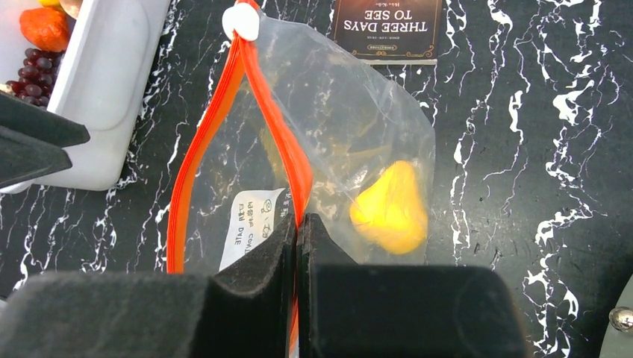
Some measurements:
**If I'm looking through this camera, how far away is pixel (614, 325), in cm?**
27.9

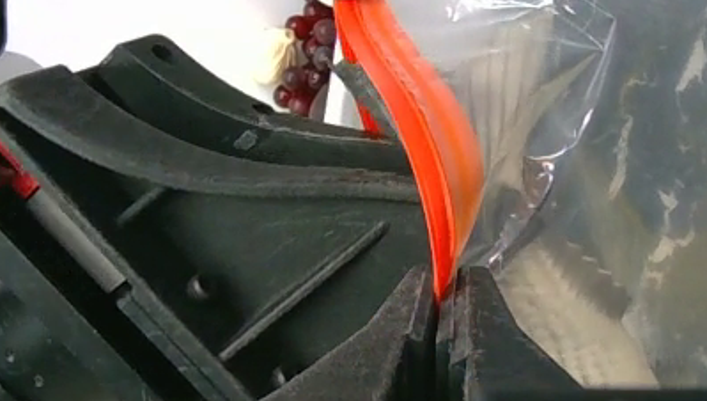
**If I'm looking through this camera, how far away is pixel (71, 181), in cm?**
18.1

